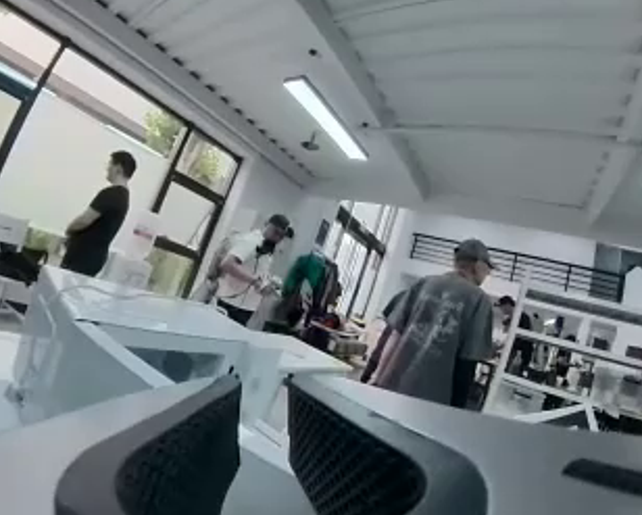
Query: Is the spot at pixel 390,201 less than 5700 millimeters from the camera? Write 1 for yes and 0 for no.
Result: 1
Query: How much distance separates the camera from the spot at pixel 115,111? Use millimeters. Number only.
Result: 2709
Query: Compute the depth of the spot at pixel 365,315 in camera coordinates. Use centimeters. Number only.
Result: 586.3
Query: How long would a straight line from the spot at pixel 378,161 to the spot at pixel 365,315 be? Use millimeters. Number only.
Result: 3019
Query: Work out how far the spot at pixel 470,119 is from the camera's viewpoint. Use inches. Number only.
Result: 98.8
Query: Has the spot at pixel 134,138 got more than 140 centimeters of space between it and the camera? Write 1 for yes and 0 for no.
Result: 1
